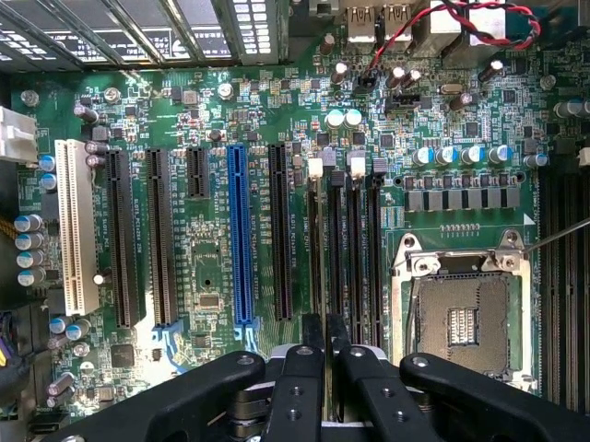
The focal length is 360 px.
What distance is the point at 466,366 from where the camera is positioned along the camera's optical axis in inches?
7.75

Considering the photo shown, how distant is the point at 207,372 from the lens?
9.6 cm

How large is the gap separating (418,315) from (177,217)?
13.9 centimetres

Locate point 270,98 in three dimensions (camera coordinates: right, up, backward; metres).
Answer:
(-0.012, 0.067, -0.191)

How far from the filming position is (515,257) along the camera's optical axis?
193 millimetres

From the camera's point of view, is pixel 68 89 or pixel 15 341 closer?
pixel 15 341

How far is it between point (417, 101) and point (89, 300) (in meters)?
0.193

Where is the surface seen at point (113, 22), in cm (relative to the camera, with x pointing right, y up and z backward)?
(-7.7, 8.7, -15.4)

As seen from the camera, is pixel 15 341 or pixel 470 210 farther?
pixel 470 210

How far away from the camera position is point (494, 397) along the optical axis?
84 millimetres

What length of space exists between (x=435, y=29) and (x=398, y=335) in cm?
15.2

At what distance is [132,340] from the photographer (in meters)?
0.194

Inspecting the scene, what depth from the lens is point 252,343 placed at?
0.599 feet

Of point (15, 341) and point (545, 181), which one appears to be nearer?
point (15, 341)

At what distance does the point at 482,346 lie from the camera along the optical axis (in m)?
0.197

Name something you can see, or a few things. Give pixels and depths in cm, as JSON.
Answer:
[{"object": "green motherboard", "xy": [203, 268], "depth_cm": 19.4}, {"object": "ram", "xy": [320, 276], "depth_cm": 19.1}, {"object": "CPU socket", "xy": [462, 323], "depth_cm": 19.6}]

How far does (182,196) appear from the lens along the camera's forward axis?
192mm

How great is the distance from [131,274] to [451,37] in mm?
196
